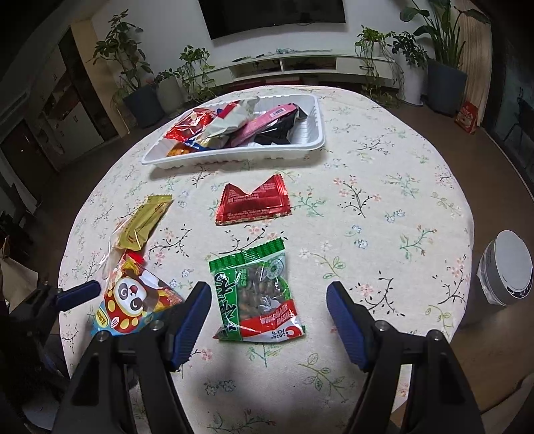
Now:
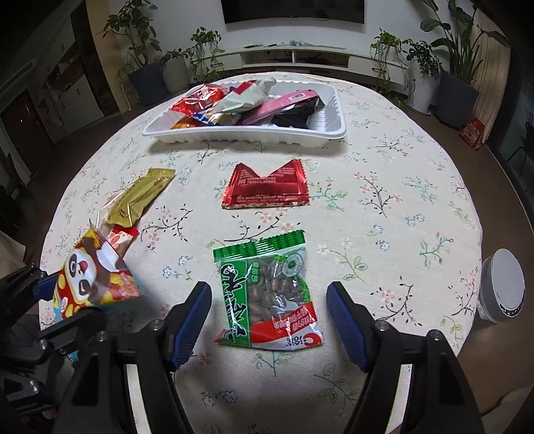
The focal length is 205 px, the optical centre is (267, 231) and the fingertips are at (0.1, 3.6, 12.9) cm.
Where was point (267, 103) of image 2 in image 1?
[251, 122]
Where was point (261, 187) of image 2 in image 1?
[247, 204]
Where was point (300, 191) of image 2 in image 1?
[282, 203]
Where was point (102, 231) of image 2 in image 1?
[114, 255]
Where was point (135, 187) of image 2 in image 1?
[138, 215]
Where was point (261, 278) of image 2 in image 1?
[250, 282]
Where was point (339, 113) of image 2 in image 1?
[318, 123]
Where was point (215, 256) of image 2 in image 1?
[211, 267]
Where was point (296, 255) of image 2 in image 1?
[277, 260]
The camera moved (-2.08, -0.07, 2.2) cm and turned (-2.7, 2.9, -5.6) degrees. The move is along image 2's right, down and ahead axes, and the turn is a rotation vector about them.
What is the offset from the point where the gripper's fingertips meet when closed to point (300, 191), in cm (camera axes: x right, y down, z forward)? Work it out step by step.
In image 1: (282, 203)
Lens distortion: small
Without the rotation = (282, 203) rotated by (2.7, -2.9, 5.6) degrees = (275, 194)
Parallax in x = 275 - 300 = -25 px
Pixels from centre = 275 - 267 = 8 px
Depth = (focal length × move right - pixels from centre × move ahead) / parallax = (205 × (-2.08) - 8 × 2.2) / (-25) = (-426.4 - 17.6) / (-25) = -444 / (-25) = 17.8 cm
Right of the camera = (x - centre x) × depth / focal length = (300 - 267) × 17.8 / 205 = 2.9 cm
Down from the camera = (y - centre y) × depth / focal length = (191 - 231) × 17.8 / 205 = -3.5 cm
Offset = (right, down, depth) - fingertips = (2.9, -3.5, 17.8) - (0.1, 3.6, 12.9) = (2.8, -7.1, 4.9) cm
Between the fingers? no
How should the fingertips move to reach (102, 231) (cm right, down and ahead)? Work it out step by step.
In image 1: (114, 255)
Lens distortion: too large to triangulate
Estimated depth ≈ 16.5 cm
Right of the camera ≈ -17.5 cm
Down from the camera ≈ -0.1 cm
Offset = (right, down, depth) - fingertips = (-17.5, -0.1, 16.5) - (0.1, 3.6, 12.9) = (-17.6, -3.7, 3.6) cm
Between the fingers? no
